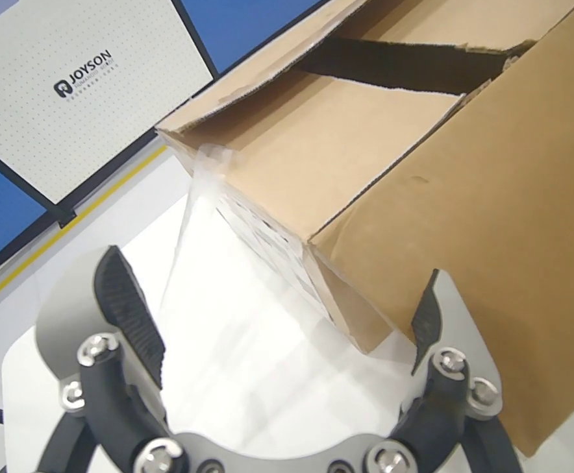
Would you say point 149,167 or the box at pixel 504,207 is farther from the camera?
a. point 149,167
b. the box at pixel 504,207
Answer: a. point 149,167
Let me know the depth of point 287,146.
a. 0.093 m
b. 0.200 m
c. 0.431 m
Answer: b. 0.200 m
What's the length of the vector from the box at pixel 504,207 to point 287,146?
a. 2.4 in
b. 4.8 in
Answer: b. 4.8 in
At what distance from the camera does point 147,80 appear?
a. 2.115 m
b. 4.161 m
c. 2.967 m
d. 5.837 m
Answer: a. 2.115 m
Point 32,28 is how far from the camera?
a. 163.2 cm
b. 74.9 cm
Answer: a. 163.2 cm
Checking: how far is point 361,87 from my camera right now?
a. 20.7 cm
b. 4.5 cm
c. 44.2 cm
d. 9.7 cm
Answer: a. 20.7 cm
